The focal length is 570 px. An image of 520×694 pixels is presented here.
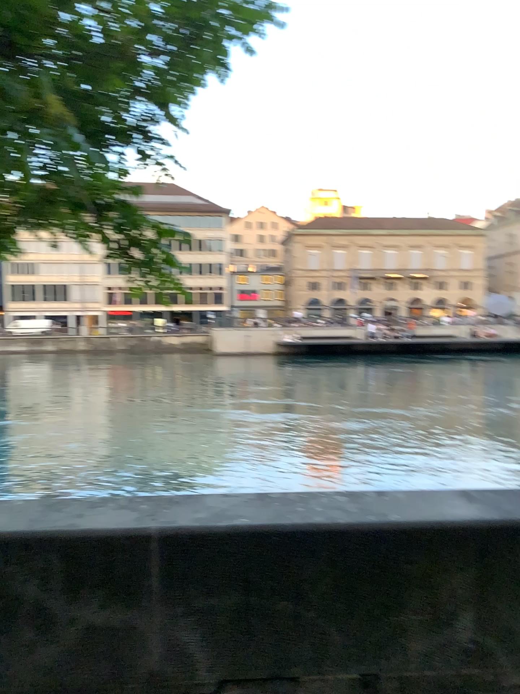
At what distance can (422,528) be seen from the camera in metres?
2.26

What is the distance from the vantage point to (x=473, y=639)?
2.28 metres

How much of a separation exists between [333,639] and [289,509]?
519 millimetres

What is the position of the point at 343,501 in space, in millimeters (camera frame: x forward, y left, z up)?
(2334, -347, -660)

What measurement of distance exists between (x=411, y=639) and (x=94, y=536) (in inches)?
51.4

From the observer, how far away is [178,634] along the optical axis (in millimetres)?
2209

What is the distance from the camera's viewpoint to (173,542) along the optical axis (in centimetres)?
220

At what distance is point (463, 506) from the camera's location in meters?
2.28

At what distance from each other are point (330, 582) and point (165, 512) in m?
0.71

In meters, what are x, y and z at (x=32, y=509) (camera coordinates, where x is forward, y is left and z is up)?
(2.29, 0.91, -0.68)

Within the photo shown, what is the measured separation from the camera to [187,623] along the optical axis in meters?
2.21

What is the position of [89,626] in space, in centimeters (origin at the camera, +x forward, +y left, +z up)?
(219, 65, -110)

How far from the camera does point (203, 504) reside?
2.34 metres

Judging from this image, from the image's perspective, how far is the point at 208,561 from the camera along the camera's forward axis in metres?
2.21

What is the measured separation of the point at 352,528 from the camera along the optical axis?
2.24 metres
